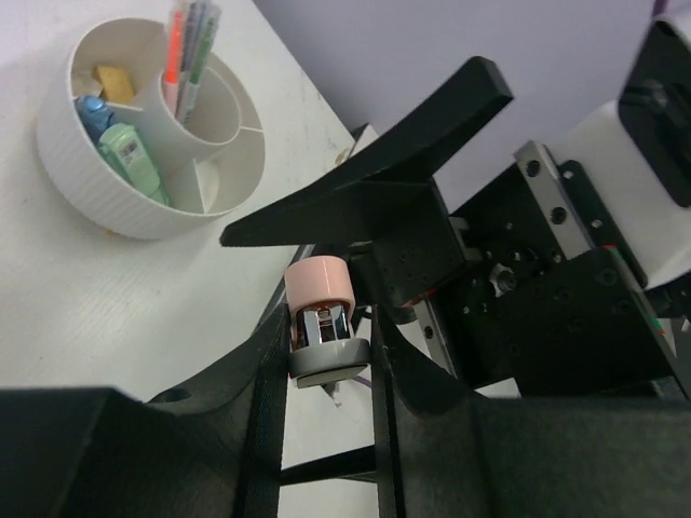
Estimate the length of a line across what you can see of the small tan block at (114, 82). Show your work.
Real size: about 2.6 cm
Edges: (101, 89), (130, 76)
Apparent size = sqrt((130 - 101)^2 + (89 - 76)^2) = 32 px
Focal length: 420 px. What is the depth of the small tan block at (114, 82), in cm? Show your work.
Distance = focal length * real size / apparent size = 420 * 2.6 / 32 = 34.1 cm
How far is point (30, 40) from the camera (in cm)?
32.1
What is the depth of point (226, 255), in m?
0.41
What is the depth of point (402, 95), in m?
0.61
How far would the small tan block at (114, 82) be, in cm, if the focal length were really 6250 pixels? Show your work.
Distance = focal length * real size / apparent size = 6250 * 2.6 / 32 = 507.8 cm
